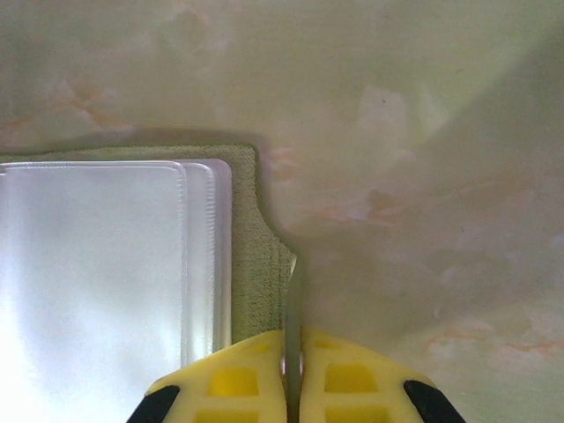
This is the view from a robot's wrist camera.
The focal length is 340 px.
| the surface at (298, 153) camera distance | 10 cm. |
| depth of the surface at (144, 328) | 10 cm. |
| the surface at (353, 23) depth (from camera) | 10 cm. |
